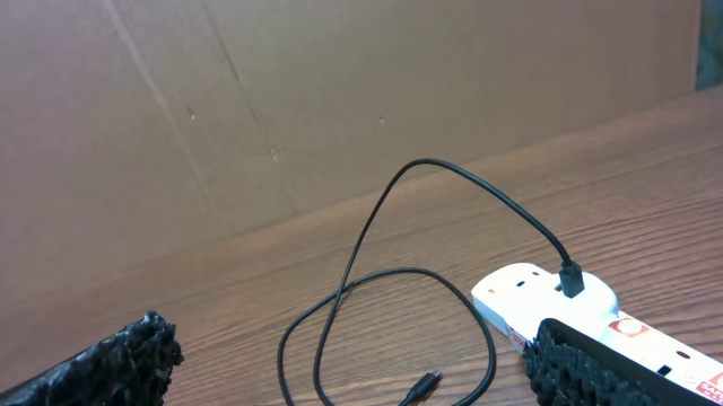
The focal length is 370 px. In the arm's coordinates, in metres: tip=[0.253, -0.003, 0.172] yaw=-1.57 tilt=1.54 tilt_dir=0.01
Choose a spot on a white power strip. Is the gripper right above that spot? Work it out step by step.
White power strip: at (517, 297)
Going straight down, the gripper lands: below the picture
Gap right in the picture ≈ 0.078 m
Gap up in the picture ≈ 0.154 m
Picture right, in the arm's axes = (cos(yaw), sin(yaw)) = (cos(-1.57), sin(-1.57)) = (0.001, -1.000)
Picture up, in the arm's axes = (-sin(yaw), cos(yaw)) = (1.000, 0.001)
Move = gap right × picture right + gap up × picture up = 0.078 × (0.001, -1.000) + 0.154 × (1.000, 0.001) = (0.154, -0.078) m
New position = tip + move = (0.253, -0.003) + (0.154, -0.078) = (0.407, -0.081) m
Distance to move = √(0.154² + (-0.078)²) = 0.173 m
Lined up (within 0.02 m)? 0.173 ≥ 0.02, so no
